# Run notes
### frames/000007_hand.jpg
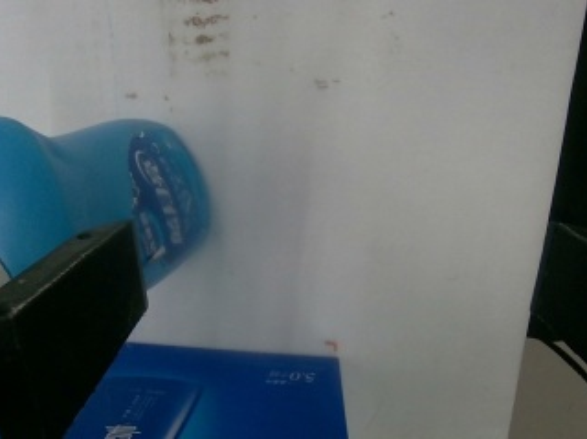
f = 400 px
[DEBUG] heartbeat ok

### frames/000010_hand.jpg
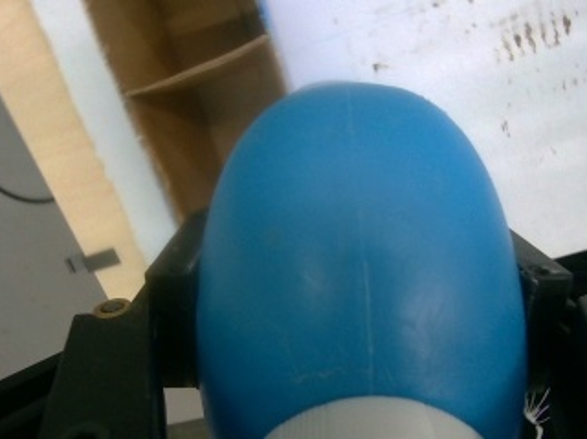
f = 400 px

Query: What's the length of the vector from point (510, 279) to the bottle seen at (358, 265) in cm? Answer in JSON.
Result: {"estimate_cm": 3.1}
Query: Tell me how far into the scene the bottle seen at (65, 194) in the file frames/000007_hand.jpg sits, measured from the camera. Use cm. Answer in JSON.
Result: {"estimate_cm": 13.0}
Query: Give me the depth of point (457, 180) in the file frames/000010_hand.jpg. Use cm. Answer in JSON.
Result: {"estimate_cm": 7.5}
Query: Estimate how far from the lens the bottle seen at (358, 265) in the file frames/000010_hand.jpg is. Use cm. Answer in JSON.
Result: {"estimate_cm": 6.6}
